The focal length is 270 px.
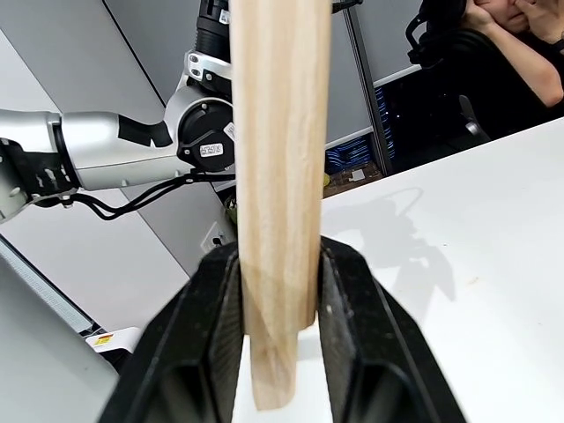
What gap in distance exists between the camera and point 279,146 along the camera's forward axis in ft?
0.24

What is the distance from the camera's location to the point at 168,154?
27.7 cm

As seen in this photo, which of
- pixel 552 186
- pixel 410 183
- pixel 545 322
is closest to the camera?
pixel 545 322

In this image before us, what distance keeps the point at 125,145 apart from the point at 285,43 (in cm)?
24.9

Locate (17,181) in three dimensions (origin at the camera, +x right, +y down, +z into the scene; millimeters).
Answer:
(-230, -40, 231)

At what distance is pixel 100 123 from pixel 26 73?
0.80 m

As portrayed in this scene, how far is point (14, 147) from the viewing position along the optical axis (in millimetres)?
225

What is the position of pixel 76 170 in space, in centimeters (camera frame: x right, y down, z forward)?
(-19.3, -5.3, 25.2)

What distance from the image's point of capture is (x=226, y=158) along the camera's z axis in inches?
11.33

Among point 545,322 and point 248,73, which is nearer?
point 248,73

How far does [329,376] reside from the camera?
0.07m

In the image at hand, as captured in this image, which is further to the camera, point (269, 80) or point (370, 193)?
point (370, 193)

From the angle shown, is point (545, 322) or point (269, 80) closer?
point (269, 80)

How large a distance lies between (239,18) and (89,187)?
0.27 meters

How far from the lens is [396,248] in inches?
14.52

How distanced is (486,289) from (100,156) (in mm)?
402

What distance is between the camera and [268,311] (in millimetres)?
81

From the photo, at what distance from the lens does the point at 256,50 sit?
0.07 m

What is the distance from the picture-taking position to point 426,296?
292mm

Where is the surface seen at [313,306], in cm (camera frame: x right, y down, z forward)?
(1.0, 2.5, 8.3)

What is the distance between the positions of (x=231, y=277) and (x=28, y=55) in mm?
1086

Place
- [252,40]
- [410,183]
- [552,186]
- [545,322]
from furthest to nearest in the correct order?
1. [410,183]
2. [552,186]
3. [545,322]
4. [252,40]

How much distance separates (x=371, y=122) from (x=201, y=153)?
109.2 cm
